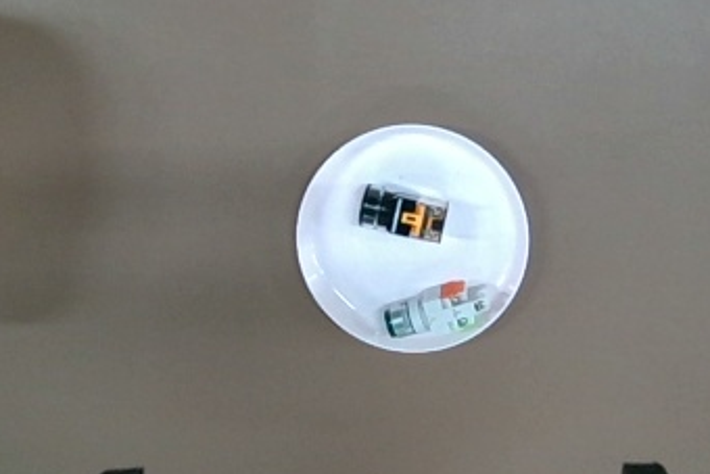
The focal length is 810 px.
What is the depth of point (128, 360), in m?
0.686
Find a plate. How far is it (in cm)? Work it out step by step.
Pixel: (360, 268)
Endpoints: (297, 239), (527, 239)
Apparent span = 527 - 297 = 230 px
Physical span: about 18.3 cm
Depth = focal length * physical span / apparent span = 810 * 18.3 / 230 = 64.4 cm
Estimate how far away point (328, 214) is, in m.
0.652
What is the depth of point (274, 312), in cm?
67.4
